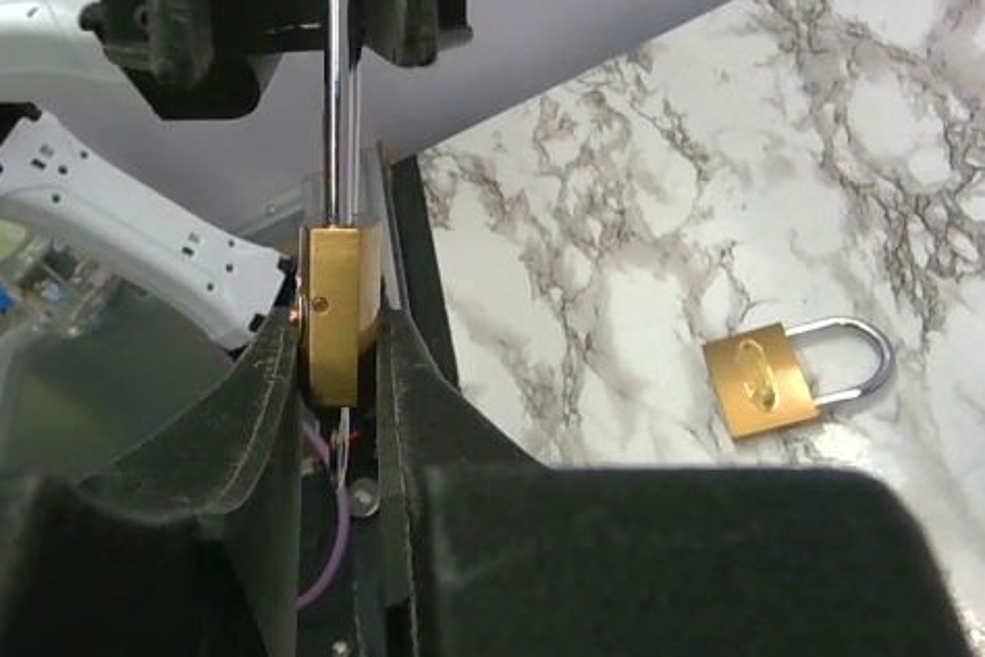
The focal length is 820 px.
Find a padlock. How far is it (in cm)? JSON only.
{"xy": [763, 391], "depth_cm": 48.3}
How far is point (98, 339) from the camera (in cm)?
89.0
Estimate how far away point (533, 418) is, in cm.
56.9
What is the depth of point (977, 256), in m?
0.483
